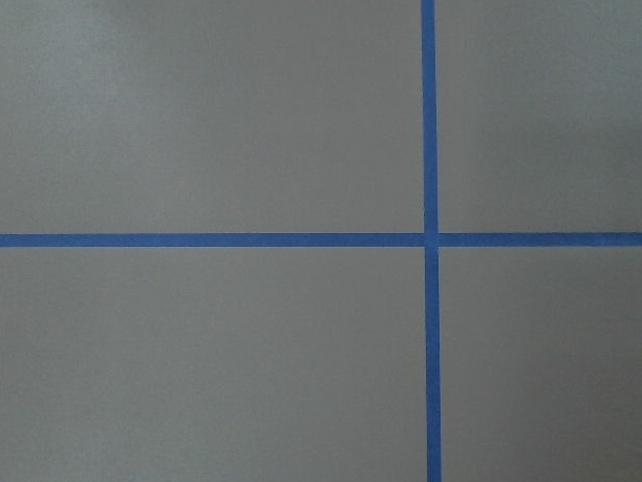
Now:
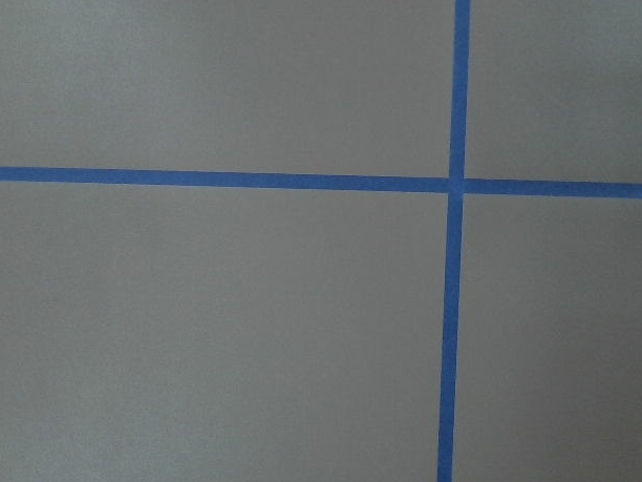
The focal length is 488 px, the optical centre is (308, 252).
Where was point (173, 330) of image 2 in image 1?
[172, 383]
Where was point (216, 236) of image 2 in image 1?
[211, 293]
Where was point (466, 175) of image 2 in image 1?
[440, 230]
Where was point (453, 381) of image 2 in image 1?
[438, 424]
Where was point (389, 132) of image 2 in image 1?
[368, 193]
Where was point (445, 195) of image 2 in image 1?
[421, 249]
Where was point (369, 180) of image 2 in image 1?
[351, 236]
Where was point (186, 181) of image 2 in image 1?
[182, 242]
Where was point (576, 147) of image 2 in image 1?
[539, 201]
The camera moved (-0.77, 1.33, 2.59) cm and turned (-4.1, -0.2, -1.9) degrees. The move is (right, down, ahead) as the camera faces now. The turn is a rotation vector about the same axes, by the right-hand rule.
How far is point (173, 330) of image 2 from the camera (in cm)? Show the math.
Match in image 1: (172, 383)
Lens distortion: small
Corrected for the turn = (172, 383) rotated by (4.1, 0.2, 1.9) degrees = (172, 342)
Shift in y = 342 - 330 = 12 px
Pixels from centre = 342 - 252 = 90 px
Depth = (focal length * move down - pixels from centre * move ahead) / shift = (488 * 1.33 - 90 * 2.59) / 12 = (649.04 - 233.1) / 12 = 415.94 / 12 = 34.7 cm
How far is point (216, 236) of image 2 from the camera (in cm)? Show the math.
Match in image 1: (211, 293)
Lens distortion: small
Corrected for the turn = (211, 293) rotated by (4.1, 0.2, 1.9) degrees = (212, 255)
Shift in y = 255 - 236 = 19 px
Pixels from centre = 255 - 252 = 3 px
Depth = (focal length * move down - pixels from centre * move ahead) / shift = (488 * 1.33 - 3 * 2.59) / 19 = (649.04 - 7.77) / 19 = 641.27 / 19 = 33.8 cm
